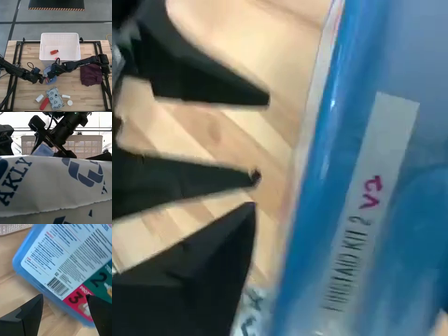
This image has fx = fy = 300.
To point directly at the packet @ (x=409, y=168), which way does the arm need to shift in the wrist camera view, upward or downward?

Up, in its own frame.

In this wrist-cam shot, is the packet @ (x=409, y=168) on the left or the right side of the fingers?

Looks like right.

